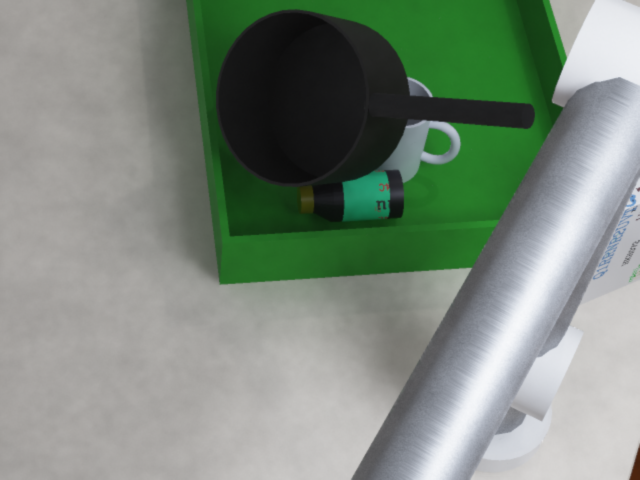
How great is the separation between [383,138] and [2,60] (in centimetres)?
46.7

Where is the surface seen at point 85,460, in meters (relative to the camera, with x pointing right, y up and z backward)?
(-0.217, -0.204, -1.314)

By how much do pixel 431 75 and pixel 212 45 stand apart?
25.1 cm

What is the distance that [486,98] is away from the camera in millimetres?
1602

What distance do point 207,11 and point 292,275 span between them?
37.2 cm

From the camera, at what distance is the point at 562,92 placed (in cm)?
103.2

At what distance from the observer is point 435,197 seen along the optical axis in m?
1.518

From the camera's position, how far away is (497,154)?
1559 millimetres

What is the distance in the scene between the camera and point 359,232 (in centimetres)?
139.5

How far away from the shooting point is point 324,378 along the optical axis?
4.547 feet

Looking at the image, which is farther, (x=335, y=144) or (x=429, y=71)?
(x=429, y=71)

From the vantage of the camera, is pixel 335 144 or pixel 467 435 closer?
pixel 467 435

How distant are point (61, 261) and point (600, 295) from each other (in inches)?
21.80

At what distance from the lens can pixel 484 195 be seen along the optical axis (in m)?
1.526

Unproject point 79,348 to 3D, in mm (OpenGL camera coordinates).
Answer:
(-234, -105, -1378)

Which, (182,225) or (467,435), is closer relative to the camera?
(467,435)

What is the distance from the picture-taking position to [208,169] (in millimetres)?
1481

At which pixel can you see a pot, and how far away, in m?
(319,98), 1.450 m
